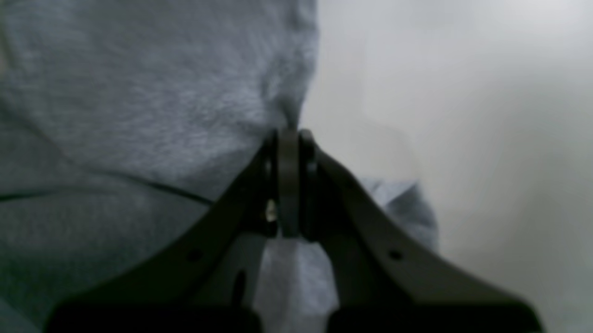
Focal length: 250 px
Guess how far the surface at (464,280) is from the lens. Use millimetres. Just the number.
50

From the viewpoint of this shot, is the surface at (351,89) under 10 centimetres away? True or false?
false

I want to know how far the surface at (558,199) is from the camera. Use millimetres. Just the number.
169

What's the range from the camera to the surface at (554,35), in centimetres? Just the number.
14.5

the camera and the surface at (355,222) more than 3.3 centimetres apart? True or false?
true

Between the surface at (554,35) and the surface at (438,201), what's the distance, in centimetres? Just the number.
11.7

